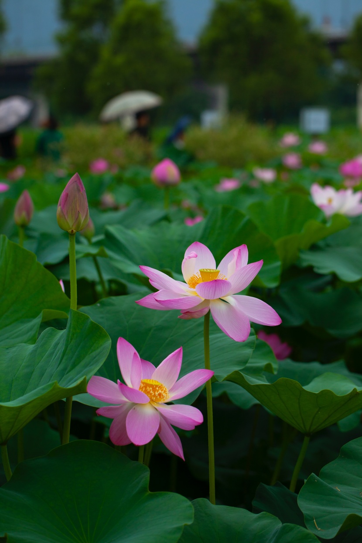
**how wide the pink lotus bud seen at 73,206 is? A rough figure will do. Tell me briefly.**
The pink lotus bud seen at 73,206: about 5 centimetres.

**What is the longest measurement of the pink lotus bud seen at 73,206? A rough figure will do. Tell me briefly.**
About 9 centimetres, I think.

**Estimate the actual length of the pink lotus flower seen at 212,291. A rough figure will do. Tell me briefly.**
Approximately 20 centimetres.

**Give the depth of the green flower stem seen at 210,410 relative to the camera. A rough figure will do. Answer in a sentence.**
It's 119 centimetres away.

